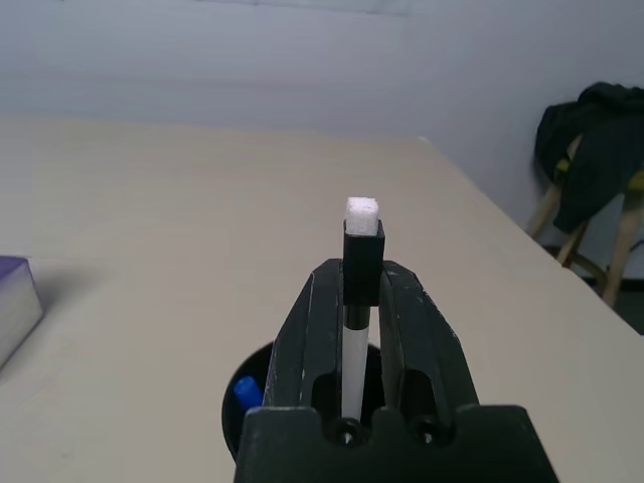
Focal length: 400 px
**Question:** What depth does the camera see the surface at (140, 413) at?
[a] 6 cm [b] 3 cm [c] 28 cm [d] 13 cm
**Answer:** [c] 28 cm

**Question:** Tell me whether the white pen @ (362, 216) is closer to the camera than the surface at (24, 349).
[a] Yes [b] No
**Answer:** [a] Yes

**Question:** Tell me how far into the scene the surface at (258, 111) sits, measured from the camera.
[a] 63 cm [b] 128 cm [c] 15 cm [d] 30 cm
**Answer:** [b] 128 cm

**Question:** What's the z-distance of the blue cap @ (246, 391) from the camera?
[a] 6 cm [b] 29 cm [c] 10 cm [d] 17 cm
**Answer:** [d] 17 cm

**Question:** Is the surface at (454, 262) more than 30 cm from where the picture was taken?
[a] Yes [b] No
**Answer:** [a] Yes

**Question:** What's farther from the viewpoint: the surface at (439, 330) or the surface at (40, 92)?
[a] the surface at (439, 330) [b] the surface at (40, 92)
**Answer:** [b] the surface at (40, 92)

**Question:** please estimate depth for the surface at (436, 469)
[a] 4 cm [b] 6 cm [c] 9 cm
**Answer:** [b] 6 cm

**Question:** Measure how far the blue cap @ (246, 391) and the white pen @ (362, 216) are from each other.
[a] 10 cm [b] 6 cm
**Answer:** [a] 10 cm

